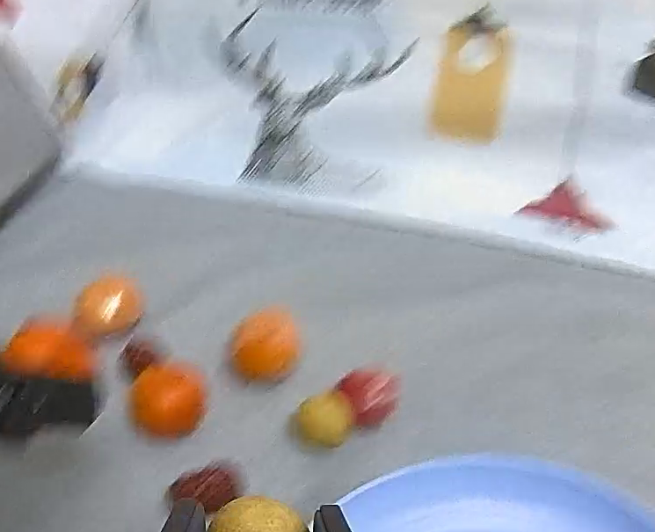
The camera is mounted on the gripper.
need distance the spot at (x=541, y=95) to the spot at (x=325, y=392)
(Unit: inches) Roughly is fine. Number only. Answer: 14
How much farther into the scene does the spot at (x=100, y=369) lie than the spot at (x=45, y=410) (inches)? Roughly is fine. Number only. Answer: 7
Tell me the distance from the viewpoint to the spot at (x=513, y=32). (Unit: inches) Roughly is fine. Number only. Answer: 22
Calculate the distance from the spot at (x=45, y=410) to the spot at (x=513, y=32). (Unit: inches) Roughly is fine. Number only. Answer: 20
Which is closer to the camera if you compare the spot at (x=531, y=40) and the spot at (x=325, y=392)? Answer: spot at (x=325, y=392)
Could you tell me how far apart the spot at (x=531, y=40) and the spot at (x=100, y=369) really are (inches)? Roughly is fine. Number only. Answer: 18
